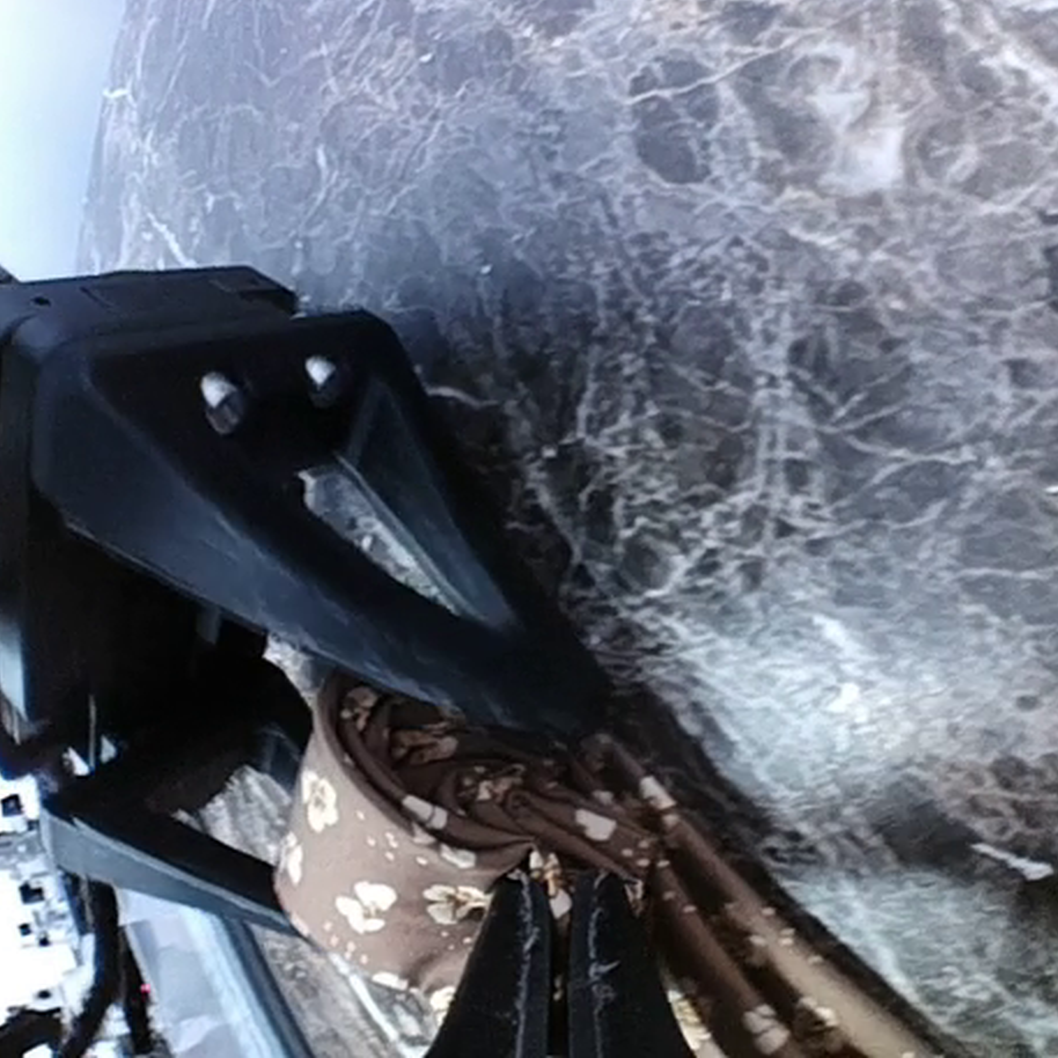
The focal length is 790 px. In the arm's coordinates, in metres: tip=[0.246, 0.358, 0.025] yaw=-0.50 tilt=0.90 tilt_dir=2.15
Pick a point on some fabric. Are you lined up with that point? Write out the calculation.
Fabric: pixel (420, 809)
Where the gripper would land if lowered vertically: (640, 865)
Gap right in the picture ~ -0.009 m
Gap up in the picture ~ 0.014 m
Picture right, in the arm's axes = (cos(yaw), sin(yaw)) = (cos(-0.50), sin(-0.50)) = (0.878, -0.479)
Picture up, in the arm's axes = (-sin(yaw), cos(yaw)) = (0.479, 0.878)
Move = gap right * picture right + gap up * picture up = -0.009 * (0.878, -0.479) + 0.014 * (0.479, 0.878) = (-0.001, 0.017) m
Goal = tip + move = (0.246, 0.358) + (-0.001, 0.017) = (0.245, 0.375) m
Distance to move = sqrt((-0.001)**2 + 0.017**2) = 0.017 m
Lined up (within 0.02 m)? 0.017 < 0.02, so yes
